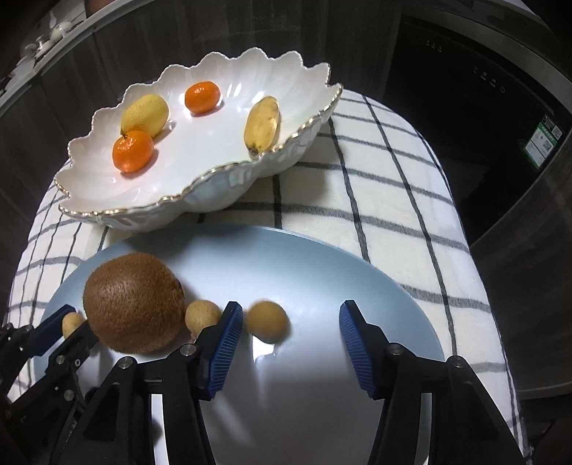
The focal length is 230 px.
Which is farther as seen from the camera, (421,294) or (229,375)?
(421,294)

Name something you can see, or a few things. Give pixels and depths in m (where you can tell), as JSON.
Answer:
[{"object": "pale blue plate", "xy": [324, 273], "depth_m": 0.128}, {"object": "dark appliance", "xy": [470, 104]}, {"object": "white checked cloth", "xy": [390, 199], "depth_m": 0.177}, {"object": "brown kiwi", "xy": [135, 303], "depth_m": 0.087}, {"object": "white scalloped bowl", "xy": [90, 185]}]

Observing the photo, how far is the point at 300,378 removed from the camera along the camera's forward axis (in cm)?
10.7

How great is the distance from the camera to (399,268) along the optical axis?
145mm

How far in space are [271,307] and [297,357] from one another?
0.115 ft

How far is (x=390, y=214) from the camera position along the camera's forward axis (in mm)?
169

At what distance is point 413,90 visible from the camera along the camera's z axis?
0.481m

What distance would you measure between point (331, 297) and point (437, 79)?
64.9cm

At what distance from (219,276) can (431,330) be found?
132mm

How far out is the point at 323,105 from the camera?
0.161 meters

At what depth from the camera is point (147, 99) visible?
18.8 centimetres

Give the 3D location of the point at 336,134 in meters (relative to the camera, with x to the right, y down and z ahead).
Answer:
(0.054, -0.106, 0.225)

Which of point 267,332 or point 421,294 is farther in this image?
point 421,294

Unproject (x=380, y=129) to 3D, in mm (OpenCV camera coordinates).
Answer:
(111, -125, 234)

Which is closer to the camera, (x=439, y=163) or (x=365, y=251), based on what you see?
(x=365, y=251)

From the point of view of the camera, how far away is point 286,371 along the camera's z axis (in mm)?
109

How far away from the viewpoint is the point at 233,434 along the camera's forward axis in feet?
0.287

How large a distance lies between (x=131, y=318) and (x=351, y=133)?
0.833ft
